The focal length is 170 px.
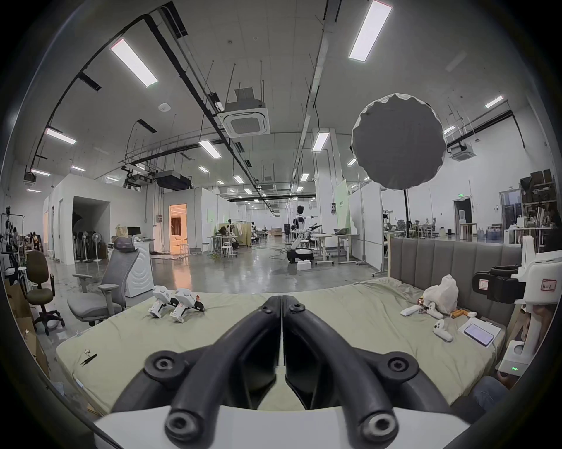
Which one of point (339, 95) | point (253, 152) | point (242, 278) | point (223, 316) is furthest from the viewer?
point (253, 152)

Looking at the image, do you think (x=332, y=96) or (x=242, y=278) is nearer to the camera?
(x=242, y=278)

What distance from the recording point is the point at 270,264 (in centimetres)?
436.8

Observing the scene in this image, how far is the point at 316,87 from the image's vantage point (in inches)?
116.49

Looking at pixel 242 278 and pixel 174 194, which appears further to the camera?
pixel 174 194

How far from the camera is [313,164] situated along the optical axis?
7290 millimetres

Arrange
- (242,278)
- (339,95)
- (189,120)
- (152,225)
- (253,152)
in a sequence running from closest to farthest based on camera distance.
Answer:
(242,278), (339,95), (189,120), (152,225), (253,152)

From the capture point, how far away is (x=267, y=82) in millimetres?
3755

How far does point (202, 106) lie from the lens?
271.3 cm

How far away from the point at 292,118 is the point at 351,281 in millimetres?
5994

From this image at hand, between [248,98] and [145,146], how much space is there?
5585mm

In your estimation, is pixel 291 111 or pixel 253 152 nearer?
pixel 291 111

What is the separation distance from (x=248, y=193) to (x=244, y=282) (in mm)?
5956

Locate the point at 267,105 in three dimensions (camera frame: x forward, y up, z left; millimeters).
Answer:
(4851, 4184, 496)

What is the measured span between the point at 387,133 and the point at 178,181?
24.821 ft

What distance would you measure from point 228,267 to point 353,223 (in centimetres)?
344.2

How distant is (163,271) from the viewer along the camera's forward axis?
3557 mm

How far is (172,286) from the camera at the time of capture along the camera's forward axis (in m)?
2.526

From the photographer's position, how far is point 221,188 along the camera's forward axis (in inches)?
311.03

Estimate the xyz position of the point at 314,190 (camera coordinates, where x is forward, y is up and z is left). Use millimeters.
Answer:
(7882, 1696, -1611)

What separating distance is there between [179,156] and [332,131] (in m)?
7.189

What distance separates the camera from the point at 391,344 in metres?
0.452

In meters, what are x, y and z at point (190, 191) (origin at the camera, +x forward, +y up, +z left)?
(6.791, 1.528, 4.195)
